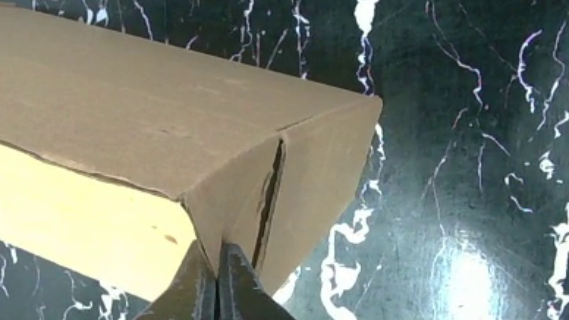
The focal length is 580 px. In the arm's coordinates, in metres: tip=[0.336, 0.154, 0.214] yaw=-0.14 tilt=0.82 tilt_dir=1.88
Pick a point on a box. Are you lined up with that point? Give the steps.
Box: at (94, 148)
Where the gripper would land, going straight down: (250, 233)
Error right in the picture ≈ -0.032 m
Error up in the picture ≈ 0.027 m
Picture right, in the arm's axes = (cos(yaw), sin(yaw)) = (cos(-0.14), sin(-0.14)) = (0.990, -0.140)
Picture up, in the arm's axes = (-sin(yaw), cos(yaw)) = (0.140, 0.990)
Move = error right × picture right + error up × picture up = -0.032 × (0.990, -0.140) + 0.027 × (0.140, 0.990) = (-0.028, 0.031) m
Goal = tip + move = (0.336, 0.154) + (-0.028, 0.031) = (0.308, 0.185) m
Length of the move = √((-0.028)² + 0.031²) = 0.042 m
Lined up (within 0.02 m)? 0.042 ≥ 0.02, so no
